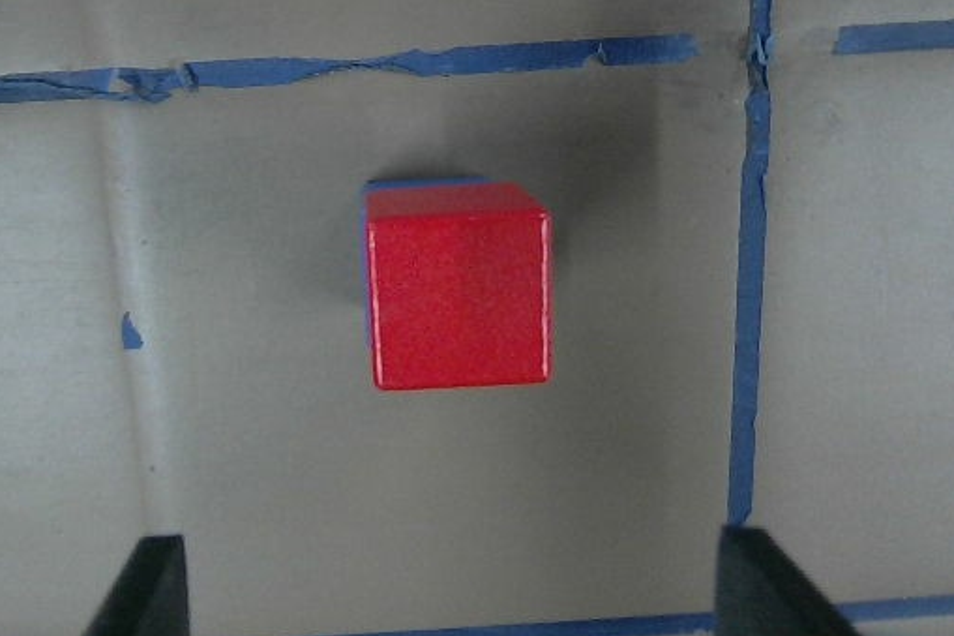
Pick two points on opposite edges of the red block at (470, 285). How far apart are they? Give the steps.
Actual span ~ 5.4 cm
Endpoints: (368, 285), (551, 285)
Span in the image = 551 - 368 = 183 px
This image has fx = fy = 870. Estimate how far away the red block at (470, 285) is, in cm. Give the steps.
Distance = focal length * actual span / span in the image = 870 * 5.4 / 183 = 25.7 cm
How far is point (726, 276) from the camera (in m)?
0.352
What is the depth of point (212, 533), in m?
0.376
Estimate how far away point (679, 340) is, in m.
0.358
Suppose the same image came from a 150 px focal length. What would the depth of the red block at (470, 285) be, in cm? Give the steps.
Distance = focal length * actual span / span in the image = 150 * 5.4 / 183 = 4.4 cm
